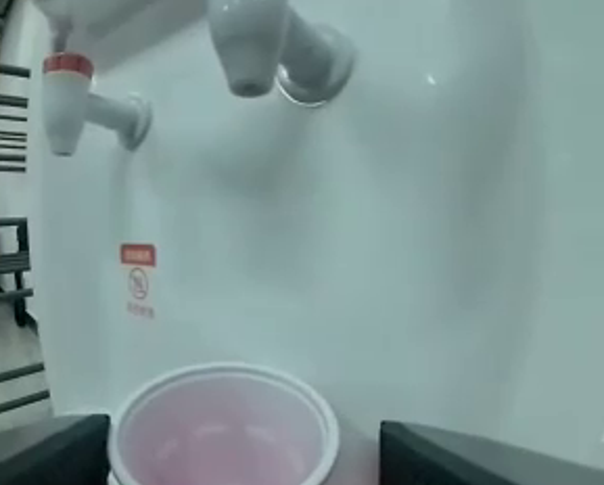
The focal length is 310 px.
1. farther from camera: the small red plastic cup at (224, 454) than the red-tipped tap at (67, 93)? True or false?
False.
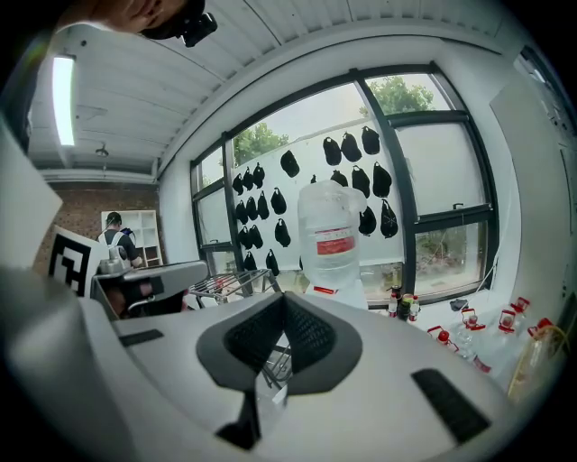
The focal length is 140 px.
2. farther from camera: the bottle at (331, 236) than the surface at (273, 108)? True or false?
False.
